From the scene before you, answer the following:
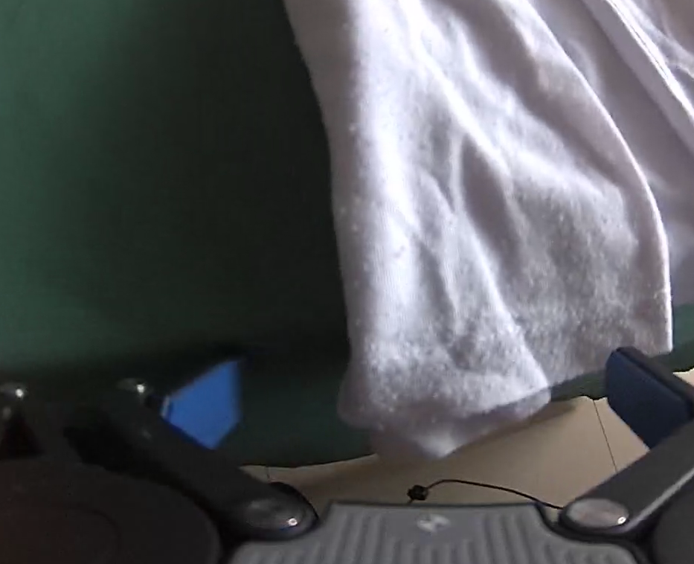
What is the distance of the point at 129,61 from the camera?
0.161 m

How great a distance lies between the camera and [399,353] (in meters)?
0.132

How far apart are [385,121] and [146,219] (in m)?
0.072

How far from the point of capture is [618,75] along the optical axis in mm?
188

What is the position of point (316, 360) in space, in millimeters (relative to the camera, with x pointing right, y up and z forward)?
(-8, -21, 147)

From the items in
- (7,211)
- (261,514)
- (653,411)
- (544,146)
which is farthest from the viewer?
(544,146)

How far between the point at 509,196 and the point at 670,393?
0.261 feet

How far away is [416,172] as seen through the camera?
152 mm

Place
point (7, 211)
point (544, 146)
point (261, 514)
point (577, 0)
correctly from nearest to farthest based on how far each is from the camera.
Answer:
point (261, 514), point (7, 211), point (544, 146), point (577, 0)

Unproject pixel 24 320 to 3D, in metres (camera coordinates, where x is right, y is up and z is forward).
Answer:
(-0.086, -0.012, 0.128)

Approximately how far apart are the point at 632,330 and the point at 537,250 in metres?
0.042

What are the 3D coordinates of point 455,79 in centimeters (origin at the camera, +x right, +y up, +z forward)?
(3.4, 6.6, 16.9)

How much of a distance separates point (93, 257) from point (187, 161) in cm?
3.8

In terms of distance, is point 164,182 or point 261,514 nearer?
point 261,514

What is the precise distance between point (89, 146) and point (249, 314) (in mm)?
70

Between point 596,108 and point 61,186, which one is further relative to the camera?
point 596,108

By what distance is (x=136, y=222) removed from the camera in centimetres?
14.1

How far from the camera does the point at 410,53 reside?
0.541 feet

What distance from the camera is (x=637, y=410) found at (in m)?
0.104

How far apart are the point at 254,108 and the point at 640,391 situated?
0.425 feet

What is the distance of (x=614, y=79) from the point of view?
187 millimetres

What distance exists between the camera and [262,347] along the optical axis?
0.459ft

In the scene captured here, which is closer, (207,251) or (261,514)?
(261,514)
